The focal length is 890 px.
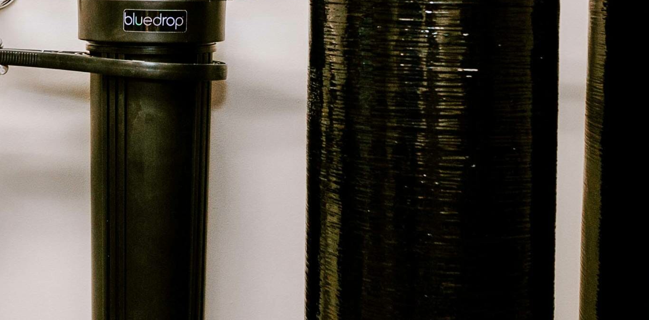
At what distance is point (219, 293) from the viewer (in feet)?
3.92

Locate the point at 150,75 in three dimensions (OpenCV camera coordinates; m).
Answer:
(-0.18, -0.09, 0.92)

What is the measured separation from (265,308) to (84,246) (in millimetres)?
256

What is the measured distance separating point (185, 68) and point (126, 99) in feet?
0.26

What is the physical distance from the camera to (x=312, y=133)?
776mm

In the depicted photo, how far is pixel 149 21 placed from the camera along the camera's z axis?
93 centimetres

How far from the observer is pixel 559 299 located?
4.18 ft

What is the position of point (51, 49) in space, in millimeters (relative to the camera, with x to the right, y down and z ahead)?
(-347, -141, 1121)

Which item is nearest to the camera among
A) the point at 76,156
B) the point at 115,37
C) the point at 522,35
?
the point at 522,35

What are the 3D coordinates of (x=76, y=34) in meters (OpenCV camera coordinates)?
(-0.32, -0.16, 1.12)

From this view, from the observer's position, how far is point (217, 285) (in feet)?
3.92

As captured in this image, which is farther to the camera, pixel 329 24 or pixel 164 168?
pixel 164 168

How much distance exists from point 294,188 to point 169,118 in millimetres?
278

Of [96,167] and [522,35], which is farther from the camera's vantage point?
[96,167]

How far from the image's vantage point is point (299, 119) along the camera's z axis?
46.5 inches

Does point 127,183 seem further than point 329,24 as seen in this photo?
Yes

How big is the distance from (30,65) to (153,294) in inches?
11.4

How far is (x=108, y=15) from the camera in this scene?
931 mm

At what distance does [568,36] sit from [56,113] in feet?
2.24

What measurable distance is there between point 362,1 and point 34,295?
688 millimetres

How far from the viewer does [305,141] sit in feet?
3.68

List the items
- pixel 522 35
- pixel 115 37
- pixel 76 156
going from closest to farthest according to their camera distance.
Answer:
pixel 522 35, pixel 115 37, pixel 76 156

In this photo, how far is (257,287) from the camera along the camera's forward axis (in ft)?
3.95
